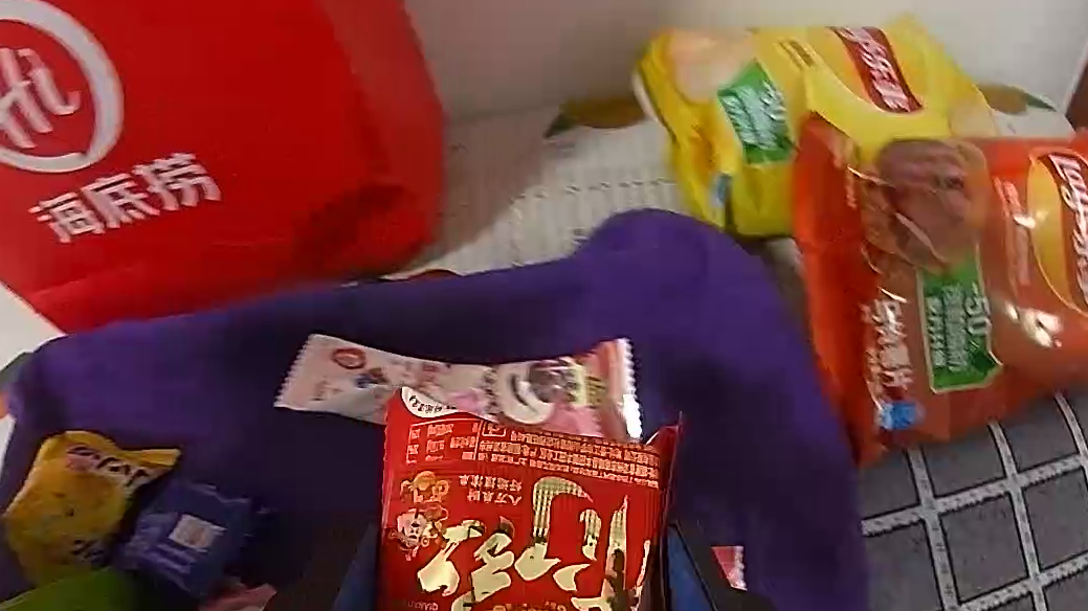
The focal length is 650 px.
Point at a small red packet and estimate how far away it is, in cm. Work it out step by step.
Pixel: (517, 538)
Endpoints: (382, 526), (657, 545)
Apparent size = √((657 - 382)² + (545 - 526)²) = 276 px
Real size ≈ 4.9 cm
Depth = focal length × real size / apparent size = 650 × 4.9 / 276 = 11.5 cm
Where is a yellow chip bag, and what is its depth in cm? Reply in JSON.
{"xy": [64, 519], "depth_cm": 19.9}
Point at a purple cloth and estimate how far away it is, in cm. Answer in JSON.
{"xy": [768, 477], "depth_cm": 17.9}
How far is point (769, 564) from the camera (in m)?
0.17
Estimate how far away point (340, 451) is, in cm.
23.6
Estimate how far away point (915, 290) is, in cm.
18.0
